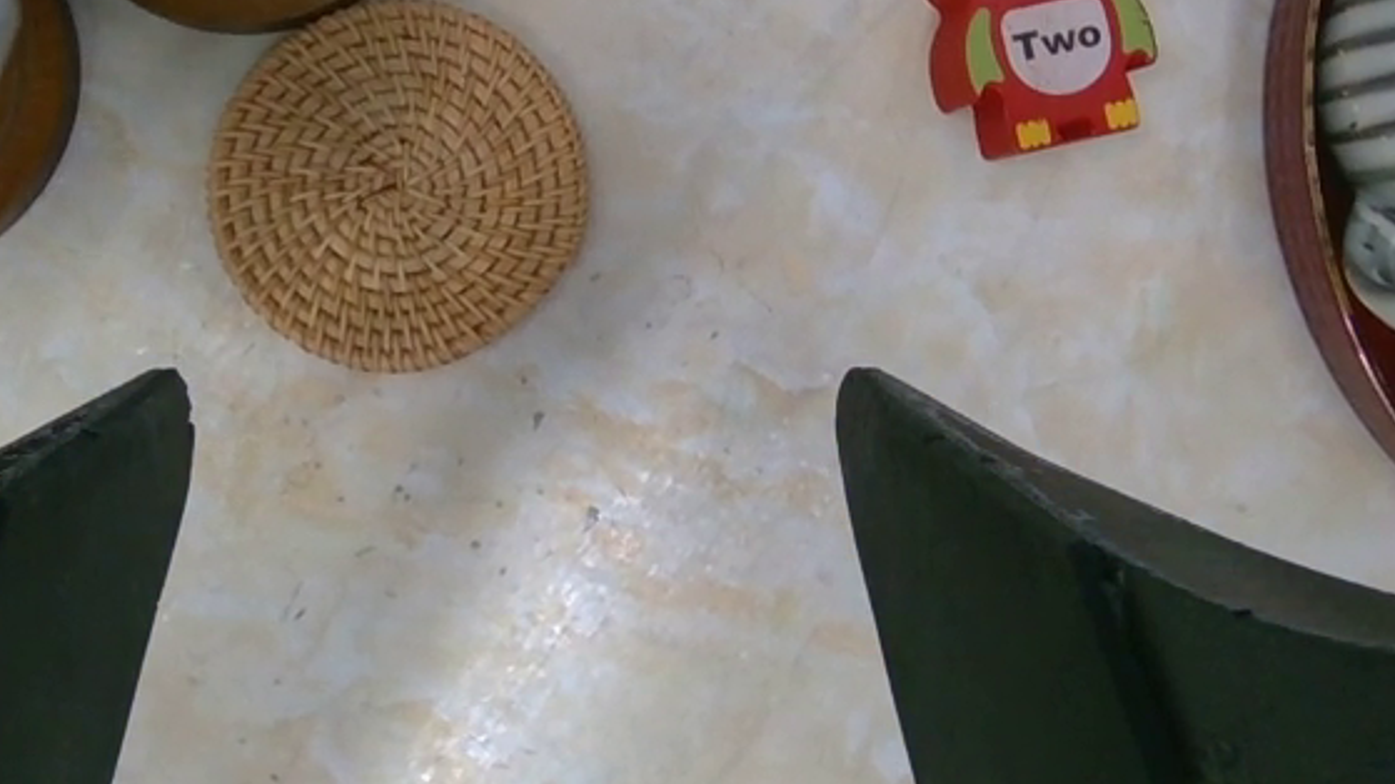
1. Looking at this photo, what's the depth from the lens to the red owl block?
28.4 cm
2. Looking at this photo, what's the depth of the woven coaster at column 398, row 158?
28.6 cm
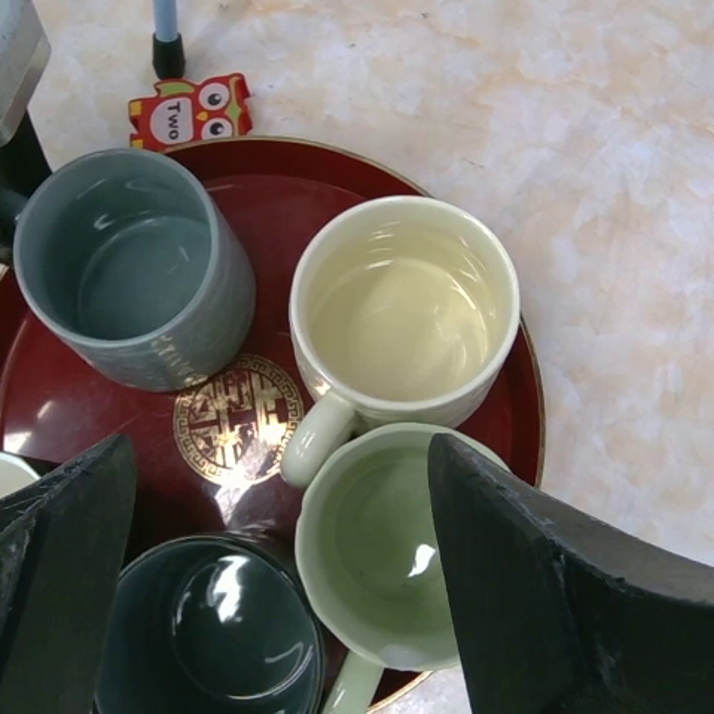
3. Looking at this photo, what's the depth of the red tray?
35.8 cm
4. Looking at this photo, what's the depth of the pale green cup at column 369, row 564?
26.6 cm
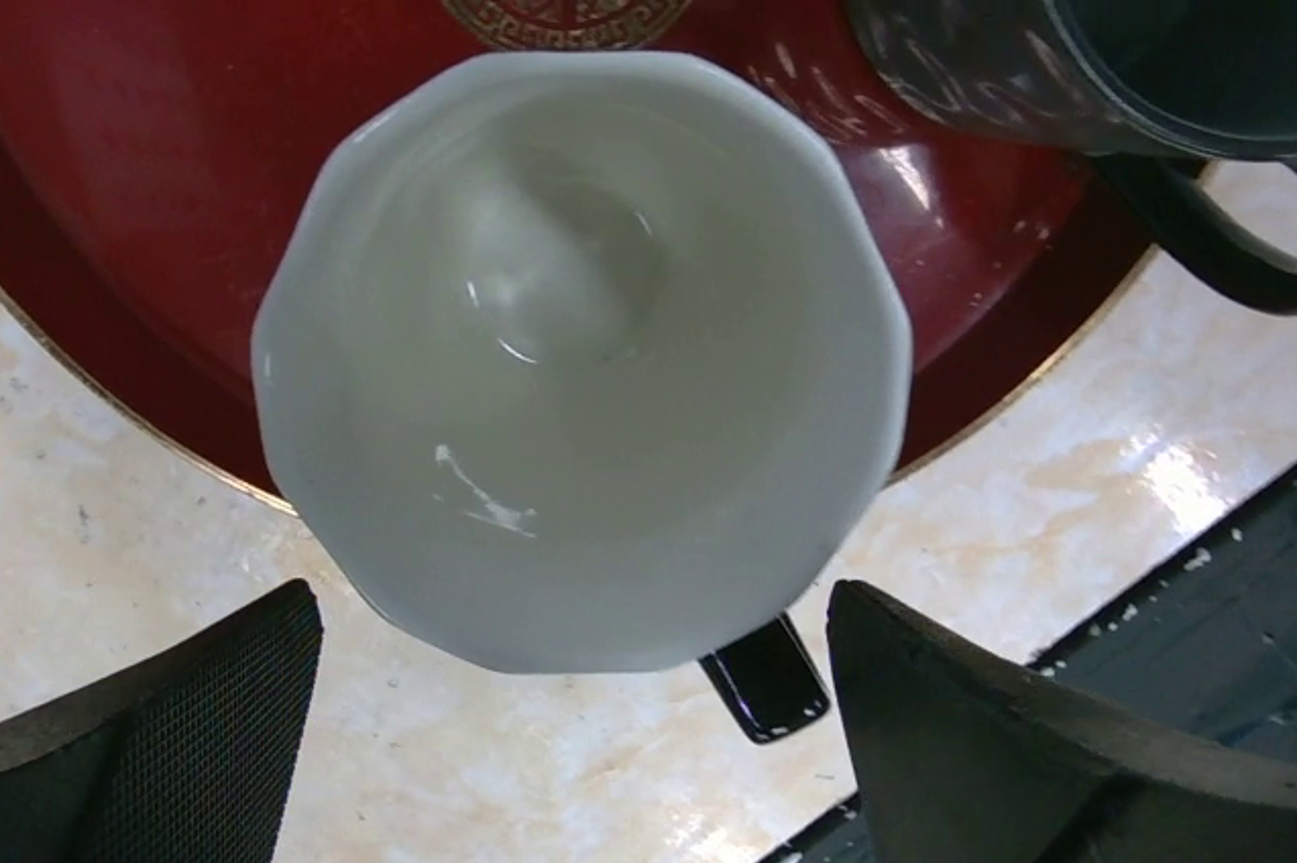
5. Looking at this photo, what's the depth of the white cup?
12.5 cm
